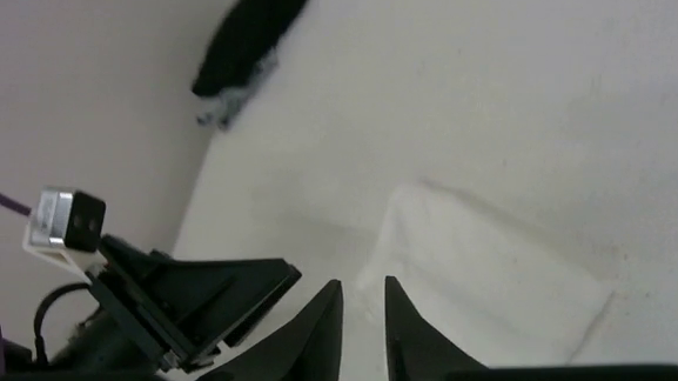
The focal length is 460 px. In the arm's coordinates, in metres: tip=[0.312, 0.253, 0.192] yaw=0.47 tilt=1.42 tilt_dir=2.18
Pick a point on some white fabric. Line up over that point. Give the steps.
White fabric: at (487, 282)
Going straight down, the gripper lands at: (573, 365)
Offset right in the image: about -0.045 m
Offset up in the image: about 0.061 m
Image right, in the arm's axes = (cos(yaw), sin(yaw)) = (cos(0.47), sin(0.47)) = (0.892, 0.453)
Image up, in the arm's axes = (-sin(yaw), cos(yaw)) = (-0.453, 0.892)
Move = offset right * image right + offset up * image up = -0.045 * (0.892, 0.453) + 0.061 * (-0.453, 0.892) = (-0.068, 0.034) m
Goal = tip + move = (0.312, 0.253) + (-0.068, 0.034) = (0.244, 0.287) m
Distance to move = sqrt((-0.068)^2 + 0.034^2) = 0.076 m
Lined up already (within 0.02 m)? 0.076 >= 0.02, so no
